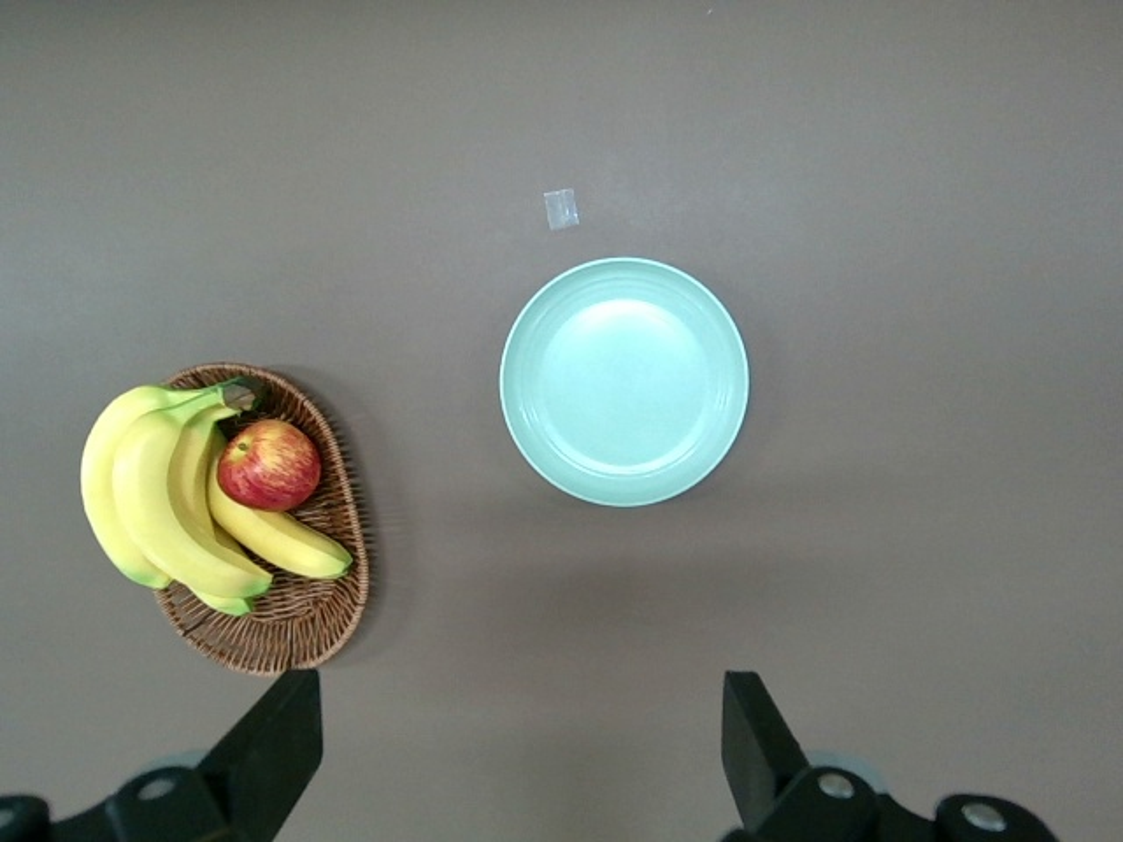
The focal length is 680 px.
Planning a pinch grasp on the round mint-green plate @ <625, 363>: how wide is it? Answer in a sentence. It's about 7.7 inches across.
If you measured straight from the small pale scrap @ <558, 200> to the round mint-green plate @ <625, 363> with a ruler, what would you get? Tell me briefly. ~5.6 inches
